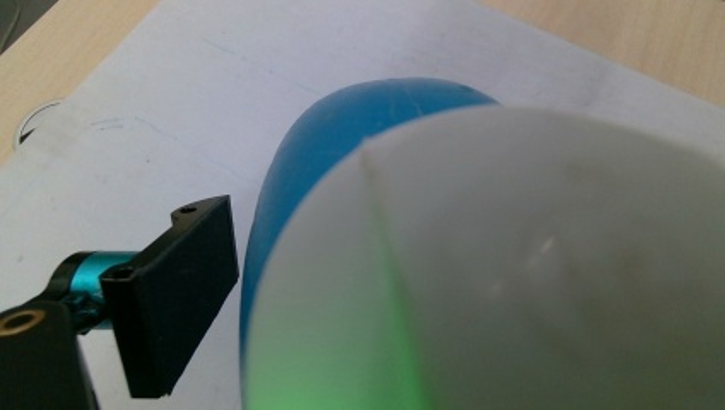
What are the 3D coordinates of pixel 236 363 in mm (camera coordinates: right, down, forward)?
(-67, 84, 195)

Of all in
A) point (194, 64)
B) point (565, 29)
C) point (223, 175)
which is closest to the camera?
point (223, 175)

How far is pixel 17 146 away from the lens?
0.823ft

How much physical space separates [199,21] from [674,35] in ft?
1.137

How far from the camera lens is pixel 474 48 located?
9.91 inches

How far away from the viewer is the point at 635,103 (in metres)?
0.240

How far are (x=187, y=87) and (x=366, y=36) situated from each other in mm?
125

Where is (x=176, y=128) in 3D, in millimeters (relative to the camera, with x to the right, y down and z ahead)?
(-118, -49, 236)

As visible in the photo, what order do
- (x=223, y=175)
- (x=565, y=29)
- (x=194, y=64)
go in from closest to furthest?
1. (x=223, y=175)
2. (x=194, y=64)
3. (x=565, y=29)

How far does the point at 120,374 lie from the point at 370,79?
0.733 ft

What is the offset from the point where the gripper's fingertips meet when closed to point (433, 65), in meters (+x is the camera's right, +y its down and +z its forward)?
(0.038, -0.101, 0.134)

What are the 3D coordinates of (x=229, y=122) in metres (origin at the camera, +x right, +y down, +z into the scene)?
(-0.085, -0.053, 0.237)

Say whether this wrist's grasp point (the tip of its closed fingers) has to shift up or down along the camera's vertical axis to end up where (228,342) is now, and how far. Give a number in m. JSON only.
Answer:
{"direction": "down", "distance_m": 0.066}

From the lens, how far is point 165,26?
10.17 inches

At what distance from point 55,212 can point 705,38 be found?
18.01 inches

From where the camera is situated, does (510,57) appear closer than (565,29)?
Yes

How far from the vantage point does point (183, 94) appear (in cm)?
24.3

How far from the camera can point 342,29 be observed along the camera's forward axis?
25.6 cm

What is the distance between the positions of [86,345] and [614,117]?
0.340m

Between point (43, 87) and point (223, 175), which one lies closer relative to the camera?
point (223, 175)

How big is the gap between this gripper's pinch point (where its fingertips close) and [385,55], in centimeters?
17.5

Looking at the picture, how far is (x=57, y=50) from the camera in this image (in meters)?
0.275

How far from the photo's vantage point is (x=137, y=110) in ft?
0.787

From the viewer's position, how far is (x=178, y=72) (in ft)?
0.812

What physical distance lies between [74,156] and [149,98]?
0.058 meters

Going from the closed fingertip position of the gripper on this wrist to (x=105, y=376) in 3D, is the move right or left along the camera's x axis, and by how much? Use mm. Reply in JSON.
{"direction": "left", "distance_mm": 145}

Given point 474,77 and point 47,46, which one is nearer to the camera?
point 474,77
